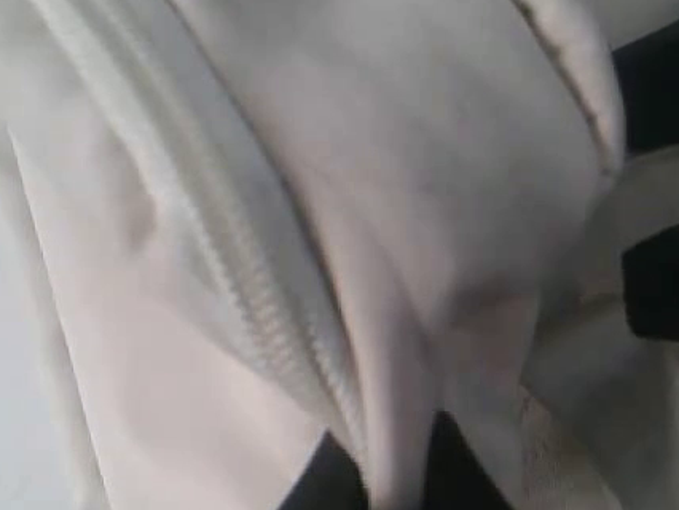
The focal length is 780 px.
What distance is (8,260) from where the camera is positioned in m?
0.275

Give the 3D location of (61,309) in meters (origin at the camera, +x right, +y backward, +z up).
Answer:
(-0.091, -0.265, -0.018)

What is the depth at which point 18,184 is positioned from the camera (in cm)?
27.3

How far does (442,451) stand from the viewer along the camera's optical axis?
10.1 cm

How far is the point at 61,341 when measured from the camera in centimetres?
26.7

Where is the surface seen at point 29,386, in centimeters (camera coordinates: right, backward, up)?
(-10.2, -26.7, -4.4)

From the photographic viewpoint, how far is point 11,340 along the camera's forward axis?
0.269 meters

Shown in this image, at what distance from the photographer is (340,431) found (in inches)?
4.22

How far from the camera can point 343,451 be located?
0.102 m

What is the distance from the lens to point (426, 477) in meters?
0.094

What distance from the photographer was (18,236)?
0.271 metres

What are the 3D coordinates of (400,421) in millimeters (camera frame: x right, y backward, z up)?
(8, -107, -23)
